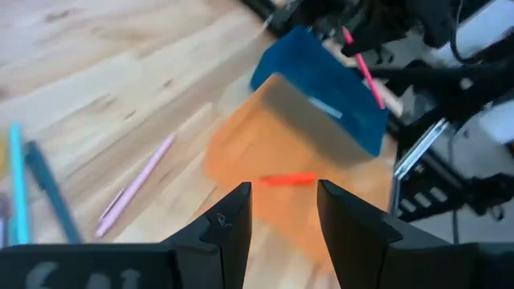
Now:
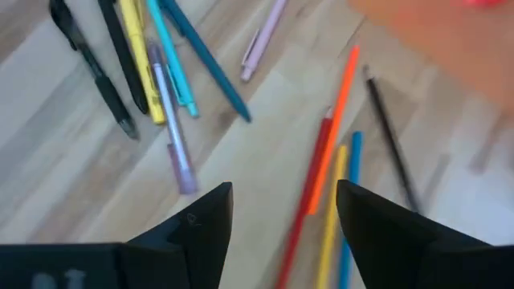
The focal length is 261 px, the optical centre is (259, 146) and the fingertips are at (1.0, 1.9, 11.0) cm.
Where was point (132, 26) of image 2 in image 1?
out of view
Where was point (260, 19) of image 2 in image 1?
[129, 180]
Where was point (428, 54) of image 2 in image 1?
[263, 217]
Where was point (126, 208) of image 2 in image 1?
out of view
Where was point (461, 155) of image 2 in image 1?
out of view
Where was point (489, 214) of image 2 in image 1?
out of view
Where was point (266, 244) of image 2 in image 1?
out of view
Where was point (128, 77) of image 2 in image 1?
out of view
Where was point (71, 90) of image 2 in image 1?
out of view
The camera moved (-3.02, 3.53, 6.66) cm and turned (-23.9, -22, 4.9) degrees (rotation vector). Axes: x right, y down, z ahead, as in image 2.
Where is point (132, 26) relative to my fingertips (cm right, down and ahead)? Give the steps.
Same point in image 1: out of view, so can't triangulate
Depth ~ 21.4 cm
Right of the camera ~ -10.6 cm
Down from the camera ~ -10.0 cm
Offset = (right, down, depth) - fingertips = (-10.6, -10.0, 21.4) - (1.0, 1.9, 11.0) = (-11.6, -11.9, 10.4) cm
Is that point where the fingertips would close? no
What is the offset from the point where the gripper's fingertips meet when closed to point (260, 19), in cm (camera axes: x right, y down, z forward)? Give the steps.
Same point in image 1: (129, 180)
Lens distortion: small
With the camera's turn undone = (129, 180) rotated by (23.9, 22, -4.9) degrees = (236, 76)
Disparity in y = 76 - 19 = 57 px
Pixels from centre = 76 - 146 = -70 px
Depth = (focal length * move down - pixels from centre * move ahead) / disparity = (261 * 3.53 - (-70) * 6.66) / 57 = (921.33 - (-466.2)) / 57 = 1387.53 / 57 = 24.3 cm
Right of the camera = (x - centre x) * depth / focal length = (260 - 259) * 24.3 / 261 = 0.1 cm
Down from the camera = (y - centre y) * depth / focal length = (19 - 146) * 24.3 / 261 = -11.8 cm
Offset = (right, down, depth) - fingertips = (0.1, -11.8, 24.3) - (1.0, 1.9, 11.0) = (-0.9, -13.7, 13.3) cm
Is that point where the fingertips would close? no
